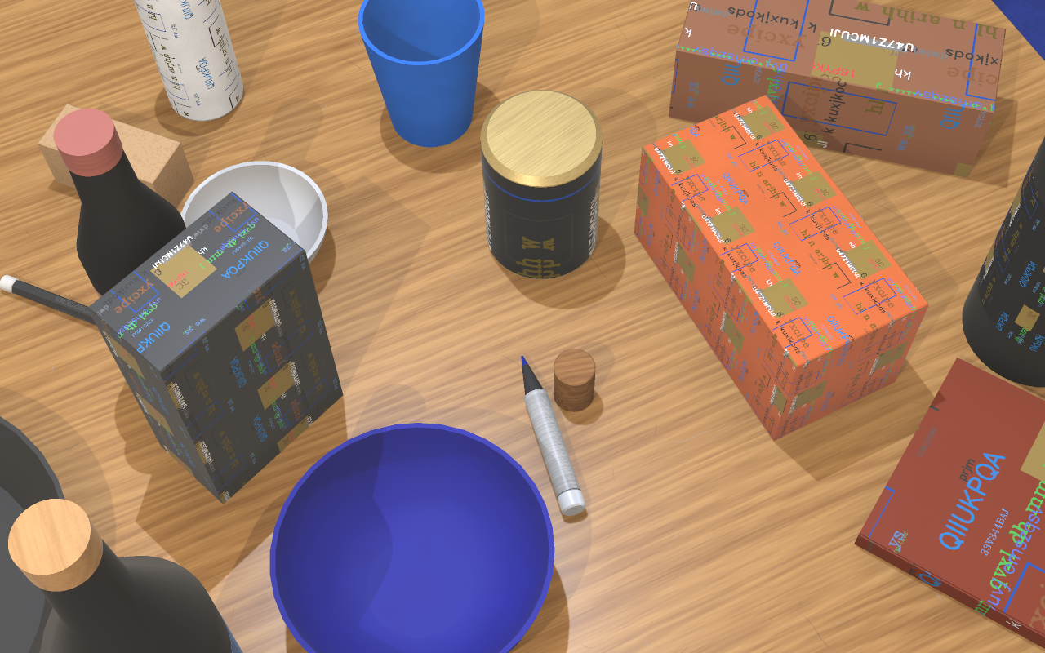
What is the depth value of the box seen at [223, 344] (cm)? Just the number.
Answer:
74.1
How far back from the lens is the bowl seen at [412, 546] (cm)? Just the number.
Answer:
83.1
Would the cup seen at [425, 87] be more than 200cm from the camera in this shot?
Answer:
No.
